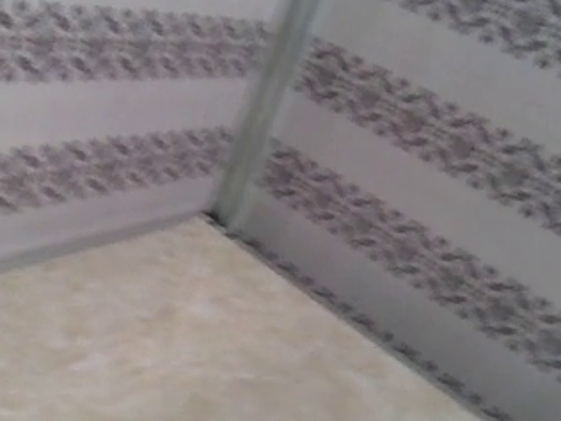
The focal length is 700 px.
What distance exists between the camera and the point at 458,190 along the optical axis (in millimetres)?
780

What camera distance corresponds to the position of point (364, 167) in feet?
2.74

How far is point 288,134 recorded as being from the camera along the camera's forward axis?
882 mm

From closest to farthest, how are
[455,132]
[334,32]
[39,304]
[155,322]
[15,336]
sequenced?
[15,336], [39,304], [155,322], [455,132], [334,32]

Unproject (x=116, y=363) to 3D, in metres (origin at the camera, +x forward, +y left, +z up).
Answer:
(0.568, 0.137, -0.128)

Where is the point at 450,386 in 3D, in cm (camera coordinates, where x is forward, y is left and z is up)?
(81.7, -19.1, -20.1)

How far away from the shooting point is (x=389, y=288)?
2.759 ft

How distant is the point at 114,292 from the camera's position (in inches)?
25.83

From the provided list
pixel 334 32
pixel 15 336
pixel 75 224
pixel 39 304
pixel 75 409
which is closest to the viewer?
pixel 75 409

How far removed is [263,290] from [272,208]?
0.17 metres

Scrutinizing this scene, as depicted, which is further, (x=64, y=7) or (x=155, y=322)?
(x=155, y=322)

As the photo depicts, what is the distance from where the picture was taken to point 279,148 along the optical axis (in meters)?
0.89

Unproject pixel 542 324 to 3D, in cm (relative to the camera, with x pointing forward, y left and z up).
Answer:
(75.4, -26.7, -11.8)

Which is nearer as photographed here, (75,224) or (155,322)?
(155,322)

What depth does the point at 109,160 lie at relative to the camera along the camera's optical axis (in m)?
0.72

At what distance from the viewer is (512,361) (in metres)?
0.78

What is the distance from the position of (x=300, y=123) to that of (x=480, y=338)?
32.3cm

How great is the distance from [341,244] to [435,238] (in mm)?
117

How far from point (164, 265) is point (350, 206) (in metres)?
0.25

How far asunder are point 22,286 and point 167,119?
257 millimetres

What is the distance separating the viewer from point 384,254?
83.7 cm

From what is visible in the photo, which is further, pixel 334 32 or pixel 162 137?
pixel 334 32

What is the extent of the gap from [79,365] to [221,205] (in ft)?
1.34
